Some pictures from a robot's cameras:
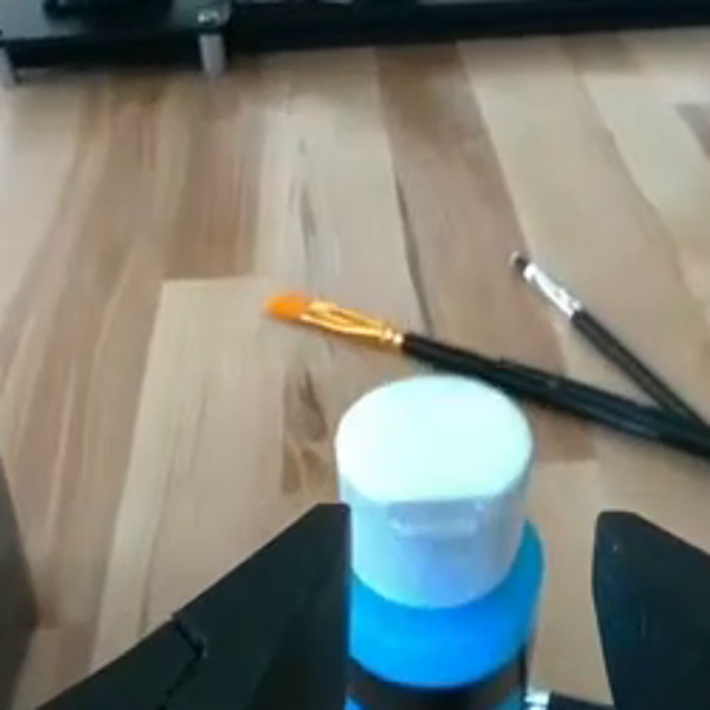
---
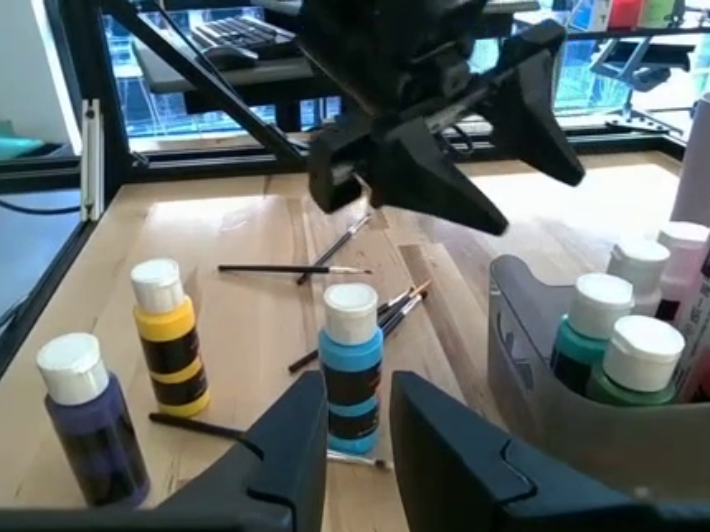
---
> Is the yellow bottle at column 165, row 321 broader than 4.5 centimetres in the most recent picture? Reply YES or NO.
NO
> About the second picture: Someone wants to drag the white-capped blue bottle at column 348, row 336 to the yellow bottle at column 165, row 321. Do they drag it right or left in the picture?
left
